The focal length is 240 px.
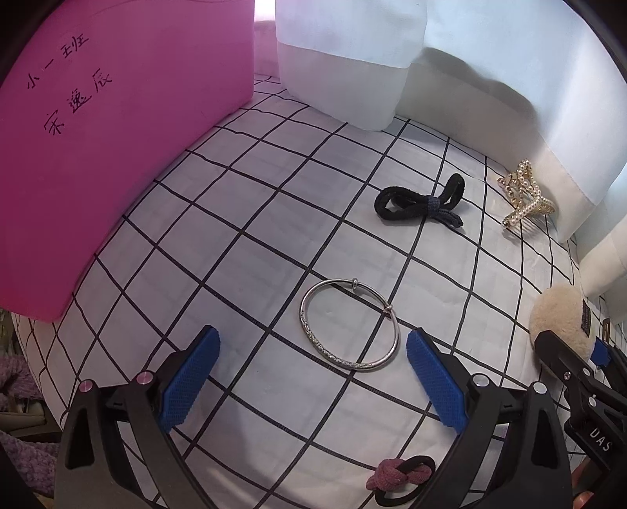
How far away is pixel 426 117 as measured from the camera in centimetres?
20.1

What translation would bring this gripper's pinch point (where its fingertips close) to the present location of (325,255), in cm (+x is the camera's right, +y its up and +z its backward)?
(0.7, 3.9, -0.5)

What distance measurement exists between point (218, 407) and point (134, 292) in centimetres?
8.7

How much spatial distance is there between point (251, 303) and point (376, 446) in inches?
3.94

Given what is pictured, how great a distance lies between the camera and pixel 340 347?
114mm

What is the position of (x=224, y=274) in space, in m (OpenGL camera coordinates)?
(-0.050, -0.007, -0.128)

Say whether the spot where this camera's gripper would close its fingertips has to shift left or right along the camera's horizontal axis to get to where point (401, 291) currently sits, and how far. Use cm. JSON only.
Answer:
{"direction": "right", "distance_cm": 4.9}

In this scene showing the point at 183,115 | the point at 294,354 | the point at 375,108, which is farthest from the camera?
the point at 375,108

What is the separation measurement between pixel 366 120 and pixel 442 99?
92 mm

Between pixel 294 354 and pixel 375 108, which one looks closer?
pixel 294 354

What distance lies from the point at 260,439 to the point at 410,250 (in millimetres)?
135

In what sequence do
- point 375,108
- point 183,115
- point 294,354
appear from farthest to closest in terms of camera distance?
point 375,108
point 183,115
point 294,354

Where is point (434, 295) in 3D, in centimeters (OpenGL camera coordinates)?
(7.0, -1.9, -12.7)

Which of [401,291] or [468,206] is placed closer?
[401,291]

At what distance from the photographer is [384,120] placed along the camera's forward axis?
18.6 centimetres

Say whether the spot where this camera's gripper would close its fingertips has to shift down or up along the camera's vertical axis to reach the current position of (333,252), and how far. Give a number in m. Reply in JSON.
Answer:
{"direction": "up", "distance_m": 0.040}

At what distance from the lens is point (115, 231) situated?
0.136 metres

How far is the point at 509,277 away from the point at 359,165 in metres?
0.142

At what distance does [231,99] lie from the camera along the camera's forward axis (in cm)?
17.9

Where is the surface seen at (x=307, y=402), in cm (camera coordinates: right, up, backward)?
(-0.3, -6.7, -10.1)

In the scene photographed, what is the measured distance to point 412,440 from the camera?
0.300ft

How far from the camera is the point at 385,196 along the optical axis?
5.46 inches

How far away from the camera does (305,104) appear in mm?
206

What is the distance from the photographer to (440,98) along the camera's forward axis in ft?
0.577

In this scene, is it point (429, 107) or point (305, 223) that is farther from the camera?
point (429, 107)

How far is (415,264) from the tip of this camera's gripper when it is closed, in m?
0.070

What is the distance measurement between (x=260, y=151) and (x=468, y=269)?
0.571ft
